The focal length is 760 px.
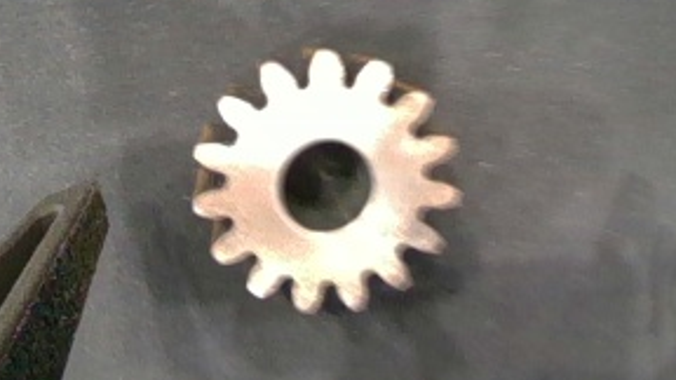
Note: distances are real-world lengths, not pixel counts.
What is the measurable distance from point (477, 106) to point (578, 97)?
20mm

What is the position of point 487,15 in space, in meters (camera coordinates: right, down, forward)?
(0.028, -0.032, 0.143)

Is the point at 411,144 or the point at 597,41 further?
the point at 597,41

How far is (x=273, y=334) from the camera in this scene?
0.499 ft

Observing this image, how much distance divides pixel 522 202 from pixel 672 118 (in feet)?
0.113

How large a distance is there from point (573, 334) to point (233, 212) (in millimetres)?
82

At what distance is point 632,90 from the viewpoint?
5.93 inches

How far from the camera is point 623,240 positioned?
15.8cm

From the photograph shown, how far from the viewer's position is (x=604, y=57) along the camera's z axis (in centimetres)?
14.8

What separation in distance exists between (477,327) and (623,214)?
0.038 m

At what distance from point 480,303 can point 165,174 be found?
0.068 meters

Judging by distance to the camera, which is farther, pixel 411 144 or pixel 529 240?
pixel 529 240

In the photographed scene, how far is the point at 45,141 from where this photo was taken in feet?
0.449

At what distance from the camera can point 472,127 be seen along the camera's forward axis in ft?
0.485

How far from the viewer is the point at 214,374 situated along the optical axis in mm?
152

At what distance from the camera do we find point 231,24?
0.137 m

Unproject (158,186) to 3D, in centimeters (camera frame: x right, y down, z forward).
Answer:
(-3.3, -0.1, 14.2)

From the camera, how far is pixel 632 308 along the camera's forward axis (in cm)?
16.2

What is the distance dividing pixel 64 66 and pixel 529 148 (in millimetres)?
88

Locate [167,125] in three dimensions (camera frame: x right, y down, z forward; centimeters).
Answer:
(-3.1, -1.2, 13.9)
